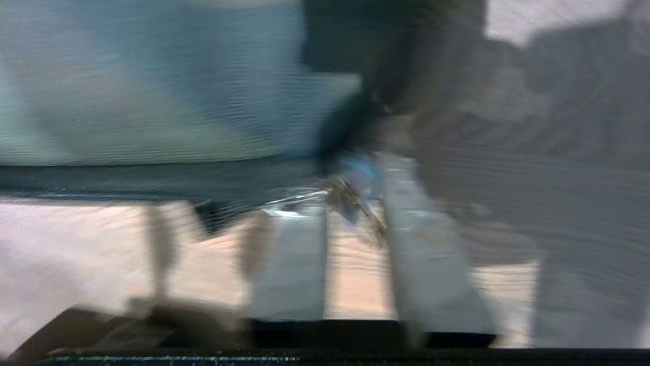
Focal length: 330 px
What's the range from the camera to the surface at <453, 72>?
About 22.1 centimetres from the camera.
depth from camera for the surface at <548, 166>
Looks like 24.2 centimetres.
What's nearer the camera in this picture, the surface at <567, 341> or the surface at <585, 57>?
The closer one is the surface at <585, 57>.
